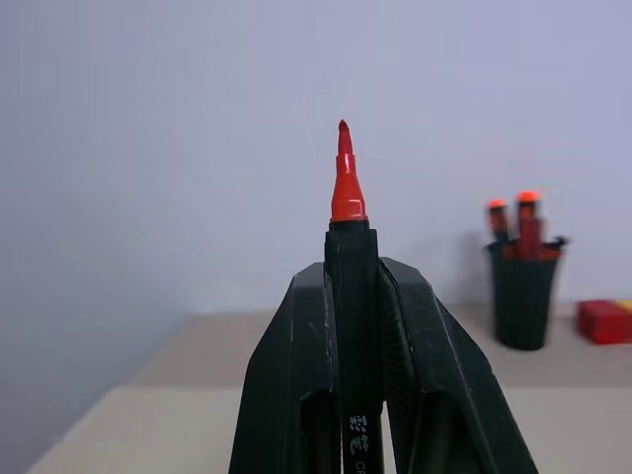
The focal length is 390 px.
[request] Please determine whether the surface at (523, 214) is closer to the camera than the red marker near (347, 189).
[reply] No.
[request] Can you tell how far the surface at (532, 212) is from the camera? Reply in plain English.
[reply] Around 45 centimetres.
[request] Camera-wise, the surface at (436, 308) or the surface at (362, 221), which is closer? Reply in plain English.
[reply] The surface at (436, 308) is nearer the lens.
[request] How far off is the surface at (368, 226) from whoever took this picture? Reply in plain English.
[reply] Roughly 10 centimetres.
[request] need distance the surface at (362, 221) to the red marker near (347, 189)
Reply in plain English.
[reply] Just about 1 centimetre.
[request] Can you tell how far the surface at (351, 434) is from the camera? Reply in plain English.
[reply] Somewhere near 9 centimetres.
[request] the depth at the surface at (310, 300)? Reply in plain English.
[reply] 8 centimetres, roughly.
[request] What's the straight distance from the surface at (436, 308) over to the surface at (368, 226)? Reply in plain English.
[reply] Roughly 3 centimetres.
